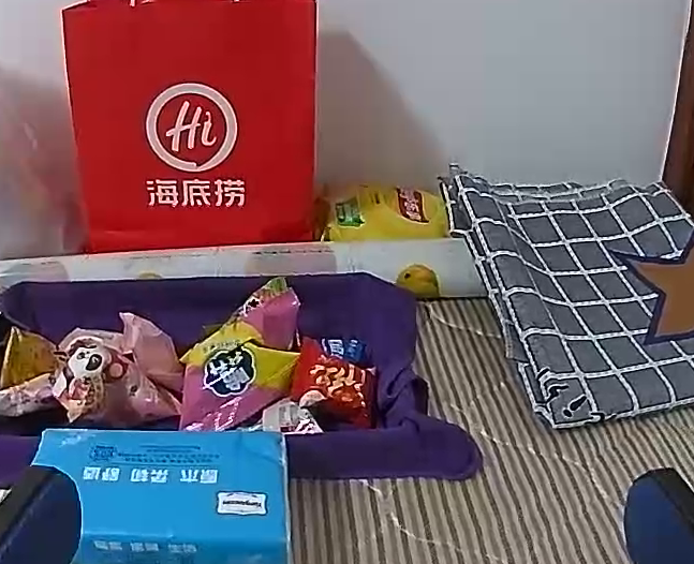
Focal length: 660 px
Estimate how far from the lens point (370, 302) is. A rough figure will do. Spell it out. twenty-two inches
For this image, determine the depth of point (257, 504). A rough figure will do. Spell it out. thirteen inches
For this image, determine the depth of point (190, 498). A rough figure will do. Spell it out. thirteen inches
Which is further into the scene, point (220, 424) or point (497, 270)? point (497, 270)
